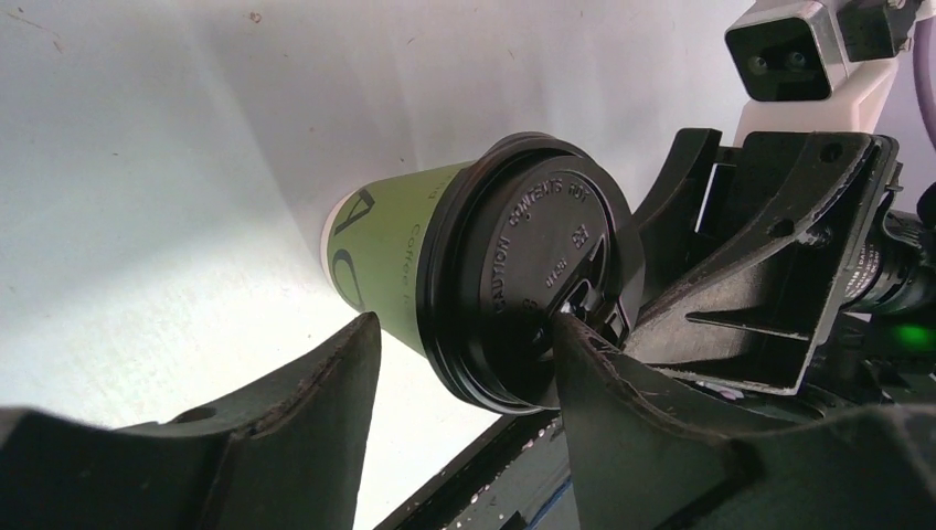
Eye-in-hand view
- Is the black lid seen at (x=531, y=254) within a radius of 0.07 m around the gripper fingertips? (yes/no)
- Yes.
